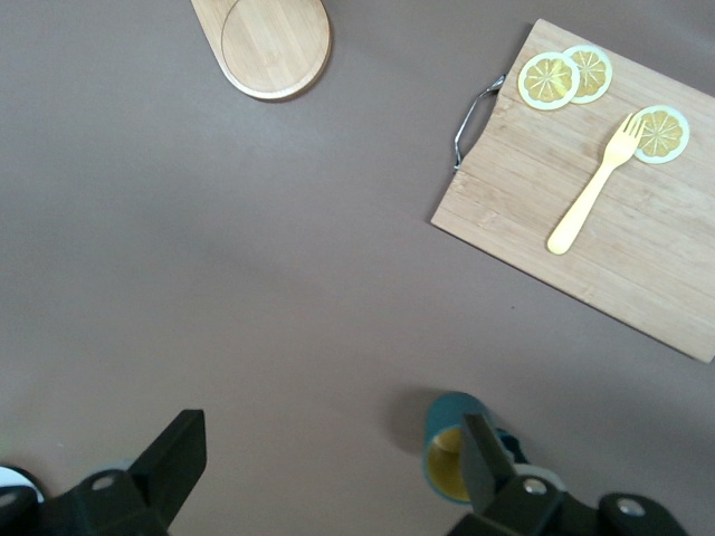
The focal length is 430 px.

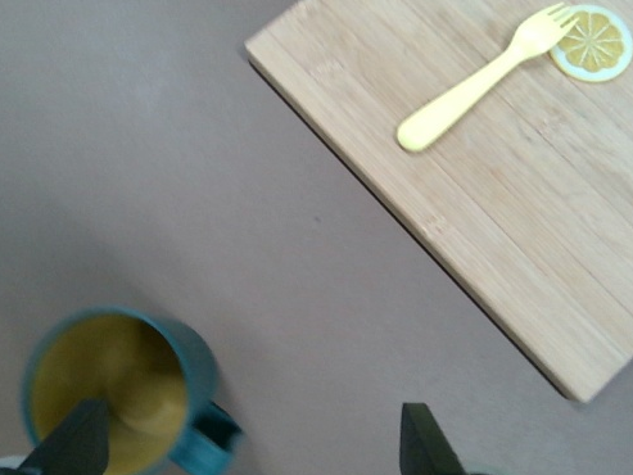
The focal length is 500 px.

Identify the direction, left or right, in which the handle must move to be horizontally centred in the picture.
left
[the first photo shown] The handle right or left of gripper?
right
